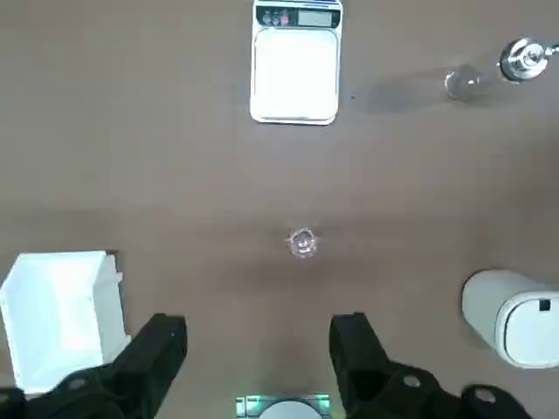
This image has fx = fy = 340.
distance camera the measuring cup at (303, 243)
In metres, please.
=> Maybe 0.638 metres.
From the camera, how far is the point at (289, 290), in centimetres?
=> Maybe 66.6 centimetres.
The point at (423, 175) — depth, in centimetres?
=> 62.5 centimetres.
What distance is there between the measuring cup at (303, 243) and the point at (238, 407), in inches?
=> ~15.3 inches
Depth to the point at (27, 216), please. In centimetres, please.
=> 63.8 centimetres from the camera.
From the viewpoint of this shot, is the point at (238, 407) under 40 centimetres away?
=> no
